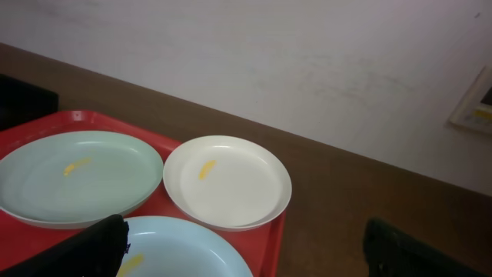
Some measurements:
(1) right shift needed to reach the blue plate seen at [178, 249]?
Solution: no
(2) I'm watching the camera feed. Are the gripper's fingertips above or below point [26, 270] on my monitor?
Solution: The gripper's fingertips appear above point [26, 270] in the picture.
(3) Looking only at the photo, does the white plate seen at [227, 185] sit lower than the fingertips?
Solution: No.
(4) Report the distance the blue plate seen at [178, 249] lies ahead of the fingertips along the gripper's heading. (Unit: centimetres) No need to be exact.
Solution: 12 centimetres more.
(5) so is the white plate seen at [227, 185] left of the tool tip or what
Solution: yes
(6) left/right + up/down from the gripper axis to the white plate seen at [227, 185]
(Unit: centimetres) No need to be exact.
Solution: Go 3 centimetres to the left and 15 centimetres down.
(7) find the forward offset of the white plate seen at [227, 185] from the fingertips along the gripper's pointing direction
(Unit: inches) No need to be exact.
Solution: 9 inches ahead.
